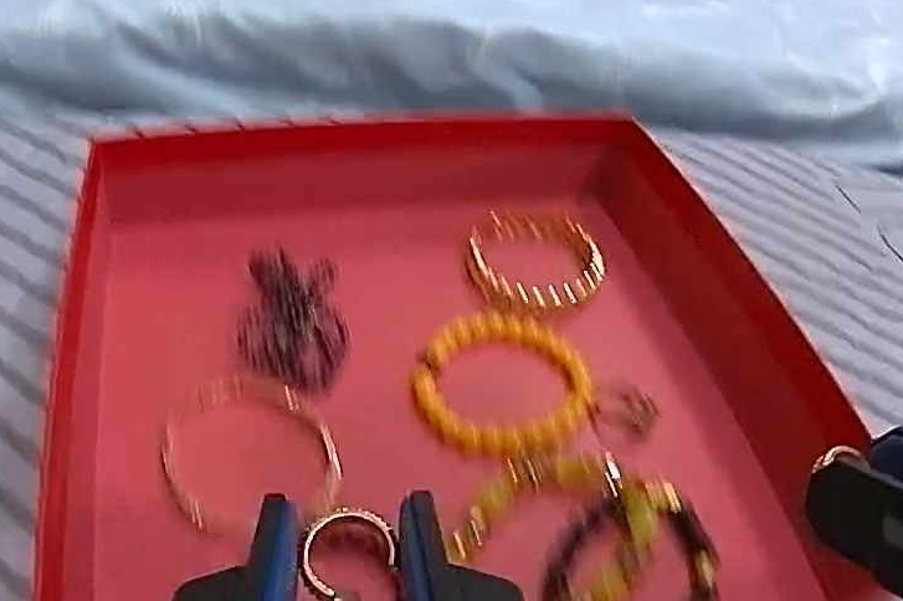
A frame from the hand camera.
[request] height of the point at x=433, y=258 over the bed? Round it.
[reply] 0 centimeters
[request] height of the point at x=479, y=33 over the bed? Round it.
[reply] 3 centimeters
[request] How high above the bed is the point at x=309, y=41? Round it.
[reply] 2 centimeters
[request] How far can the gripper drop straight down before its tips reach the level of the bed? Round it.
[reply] 9 centimeters
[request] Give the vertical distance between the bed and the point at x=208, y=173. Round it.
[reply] 3 centimeters
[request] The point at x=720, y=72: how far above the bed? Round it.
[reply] 2 centimeters
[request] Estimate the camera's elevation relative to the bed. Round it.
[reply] 21 centimeters
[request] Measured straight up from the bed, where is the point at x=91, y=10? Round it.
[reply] 4 centimeters
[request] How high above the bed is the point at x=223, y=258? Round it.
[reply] 0 centimeters
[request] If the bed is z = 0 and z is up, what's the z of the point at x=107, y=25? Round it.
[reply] 3 centimeters
